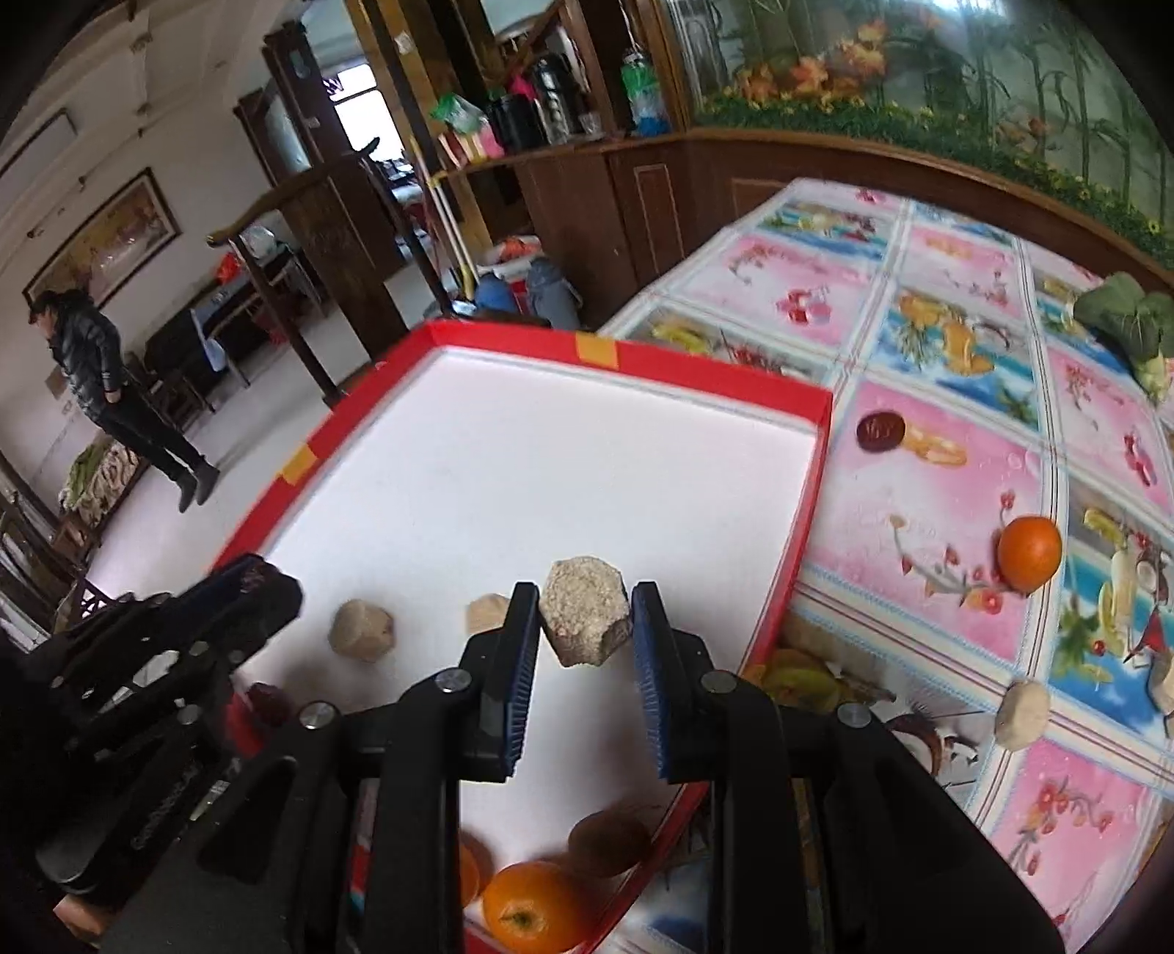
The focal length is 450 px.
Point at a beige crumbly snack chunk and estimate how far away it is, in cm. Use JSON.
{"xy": [585, 597], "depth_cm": 11.3}
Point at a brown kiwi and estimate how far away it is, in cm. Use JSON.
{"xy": [605, 842], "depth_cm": 10.1}
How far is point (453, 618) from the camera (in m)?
0.178
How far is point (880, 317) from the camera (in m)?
0.253
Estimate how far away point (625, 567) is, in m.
0.178
